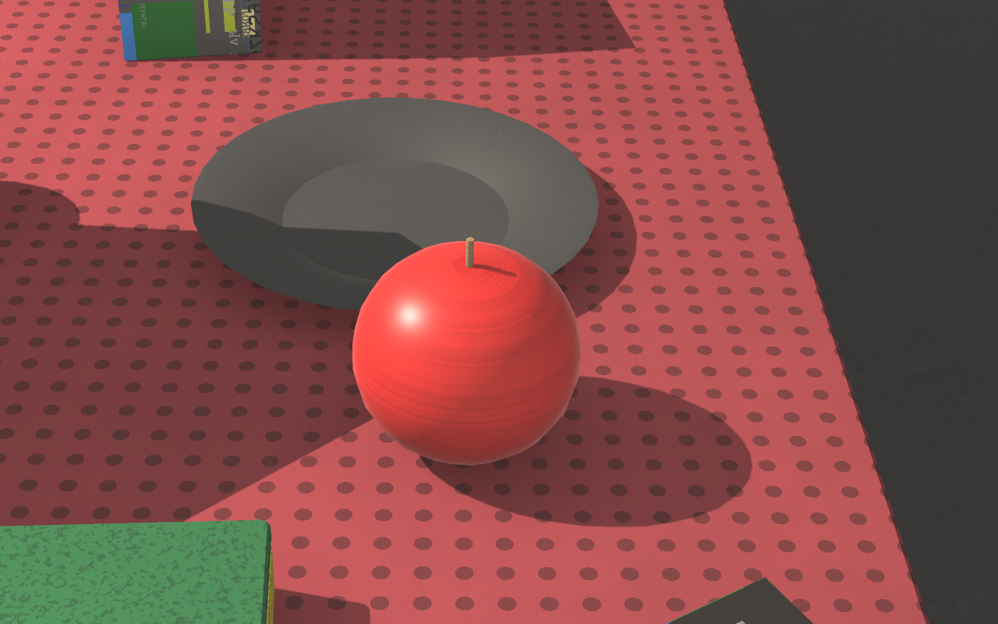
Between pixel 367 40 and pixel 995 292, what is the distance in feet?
4.033

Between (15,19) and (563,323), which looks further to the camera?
(15,19)

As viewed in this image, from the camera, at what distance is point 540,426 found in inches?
20.78

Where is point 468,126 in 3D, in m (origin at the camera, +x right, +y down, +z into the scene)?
(-0.013, -0.083, 0.719)

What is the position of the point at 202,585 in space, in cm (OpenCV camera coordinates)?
(-8.5, 7.9, 46.2)

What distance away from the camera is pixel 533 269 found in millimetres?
534

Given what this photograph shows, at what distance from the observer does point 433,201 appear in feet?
2.238

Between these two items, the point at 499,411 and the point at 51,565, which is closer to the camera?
the point at 51,565

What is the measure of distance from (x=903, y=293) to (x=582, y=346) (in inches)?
51.64

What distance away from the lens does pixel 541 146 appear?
2.309 ft

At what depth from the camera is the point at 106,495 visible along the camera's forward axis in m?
0.533

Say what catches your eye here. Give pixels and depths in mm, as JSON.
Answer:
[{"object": "plate", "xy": [386, 193], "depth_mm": 686}]

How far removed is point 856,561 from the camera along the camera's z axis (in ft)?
1.709

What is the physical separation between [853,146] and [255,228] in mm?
1588

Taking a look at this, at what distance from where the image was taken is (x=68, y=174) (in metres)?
0.697

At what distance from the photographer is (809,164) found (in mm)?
2079

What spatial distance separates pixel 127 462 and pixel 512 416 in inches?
5.35

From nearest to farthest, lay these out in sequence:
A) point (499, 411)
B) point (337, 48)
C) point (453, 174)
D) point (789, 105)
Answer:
point (499, 411) < point (453, 174) < point (337, 48) < point (789, 105)
